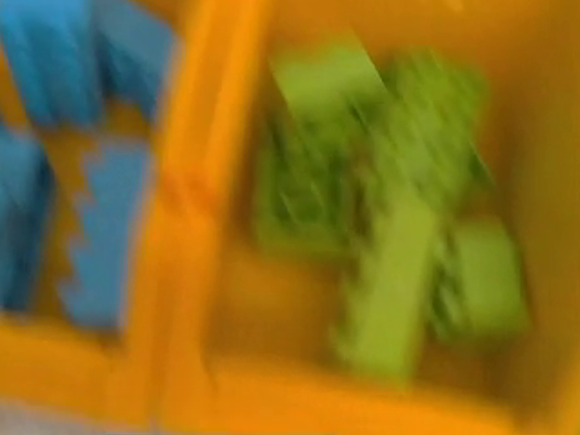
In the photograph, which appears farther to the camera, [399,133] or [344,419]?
[399,133]

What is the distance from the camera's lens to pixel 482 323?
0.233 metres

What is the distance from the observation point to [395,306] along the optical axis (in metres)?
0.228

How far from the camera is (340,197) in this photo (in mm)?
257

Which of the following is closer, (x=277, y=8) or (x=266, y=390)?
(x=266, y=390)

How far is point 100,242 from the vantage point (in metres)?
0.226

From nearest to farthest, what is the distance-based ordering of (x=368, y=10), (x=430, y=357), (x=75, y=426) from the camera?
(x=75, y=426)
(x=430, y=357)
(x=368, y=10)

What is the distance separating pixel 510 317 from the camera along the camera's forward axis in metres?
0.233

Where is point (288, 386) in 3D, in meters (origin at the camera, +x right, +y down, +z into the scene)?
(-0.001, 0.048, 0.202)

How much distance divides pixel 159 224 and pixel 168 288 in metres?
0.017

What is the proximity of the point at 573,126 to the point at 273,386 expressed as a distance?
4.77 inches

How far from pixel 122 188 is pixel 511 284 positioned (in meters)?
0.131

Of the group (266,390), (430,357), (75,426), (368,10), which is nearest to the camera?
(266,390)

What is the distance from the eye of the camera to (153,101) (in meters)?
0.270

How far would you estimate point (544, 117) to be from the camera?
255mm

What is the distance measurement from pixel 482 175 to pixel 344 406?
0.114 meters

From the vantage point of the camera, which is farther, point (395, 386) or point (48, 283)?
point (48, 283)

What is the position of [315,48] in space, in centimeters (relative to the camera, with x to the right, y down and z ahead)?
(1.0, -6.8, 30.0)

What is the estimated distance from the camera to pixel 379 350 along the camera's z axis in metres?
0.221

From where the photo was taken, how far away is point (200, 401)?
20.1cm

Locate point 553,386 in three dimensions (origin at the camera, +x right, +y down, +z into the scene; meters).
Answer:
(0.074, 0.048, 0.206)

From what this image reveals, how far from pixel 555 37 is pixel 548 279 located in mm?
88

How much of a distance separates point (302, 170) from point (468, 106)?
0.067 meters
